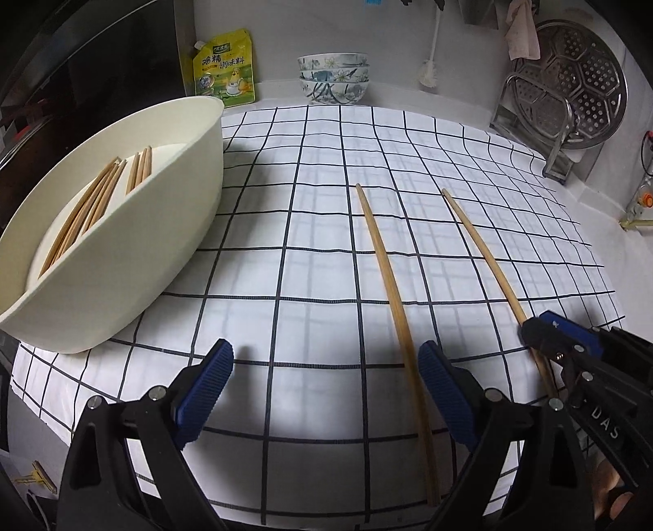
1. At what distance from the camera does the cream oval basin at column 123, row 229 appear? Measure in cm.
8.2 cm.
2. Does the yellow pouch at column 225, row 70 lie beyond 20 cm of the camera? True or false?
True.
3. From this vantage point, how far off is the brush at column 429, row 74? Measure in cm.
35.3 cm.
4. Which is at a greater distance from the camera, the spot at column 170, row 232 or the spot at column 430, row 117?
The spot at column 430, row 117.
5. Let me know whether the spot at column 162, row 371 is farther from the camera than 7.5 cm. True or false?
True.
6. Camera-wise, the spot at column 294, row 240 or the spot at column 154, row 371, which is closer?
The spot at column 154, row 371.
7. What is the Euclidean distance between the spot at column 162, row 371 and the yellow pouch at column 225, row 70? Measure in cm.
51.7 cm.
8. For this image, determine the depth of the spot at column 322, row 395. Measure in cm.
11.2 cm.
